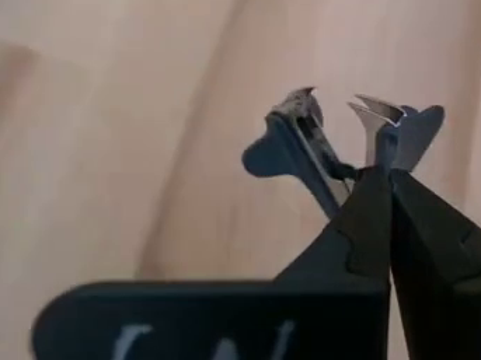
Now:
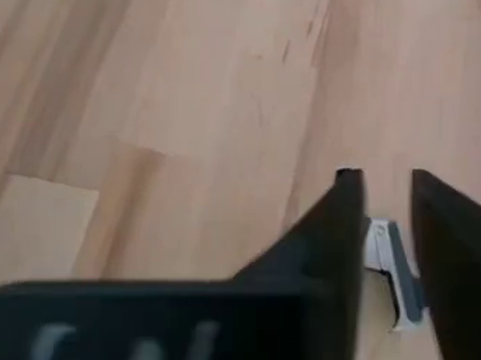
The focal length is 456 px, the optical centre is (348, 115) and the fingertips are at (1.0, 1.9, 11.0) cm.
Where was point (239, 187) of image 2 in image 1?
[130, 97]
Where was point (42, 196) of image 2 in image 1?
out of view
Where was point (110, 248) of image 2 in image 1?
out of view
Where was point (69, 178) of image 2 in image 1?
out of view
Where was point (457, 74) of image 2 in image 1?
[404, 1]
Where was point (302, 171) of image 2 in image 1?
[211, 85]
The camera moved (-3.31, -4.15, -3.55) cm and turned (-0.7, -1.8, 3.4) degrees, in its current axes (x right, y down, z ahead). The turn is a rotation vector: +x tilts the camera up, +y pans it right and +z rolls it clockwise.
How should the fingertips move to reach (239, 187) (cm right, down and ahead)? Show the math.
Same point in image 1: (130, 97)
Lens distortion: small
With the camera's turn undone = (130, 97) rotated by (0.7, 1.8, -3.4) degrees = (146, 104)
Shift in x = 146 − 239 = -93 px
Pixels from centre = 146 − 348 = -202 px
Depth = (focal length × move right − pixels from centre × move ahead) / shift = (456 × (-3.31) − (-202) × (-3.55)) / (-93) = (-1509.36 − 717.1) / (-93) = -2226.46 / (-93) = 23.9 cm
Right of the camera = (x − centre x) × depth / focal length = (239 − 348) × 23.9 / 456 = -5.7 cm
Down from the camera = (y − centre y) × depth / focal length = (187 − 115) × 23.9 / 456 = 3.8 cm
From the fingertips = (right, down, depth) − fingertips = (-5.7, 3.8, 23.9) − (1.0, 1.9, 11.0) = (-6.7, 1.9, 12.9) cm
Between the fingers? no
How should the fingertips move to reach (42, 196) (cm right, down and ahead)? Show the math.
Same point in image 1: out of view, so can't triangulate
Depth ≈ 21.5 cm
Right of the camera ≈ -14.6 cm
Down from the camera ≈ 3.9 cm
From the fingertips = (right, down, depth) − fingertips = (-14.6, 3.9, 21.5) − (1.0, 1.9, 11.0) = (-15.6, 2.0, 10.5) cm
Between the fingers? no
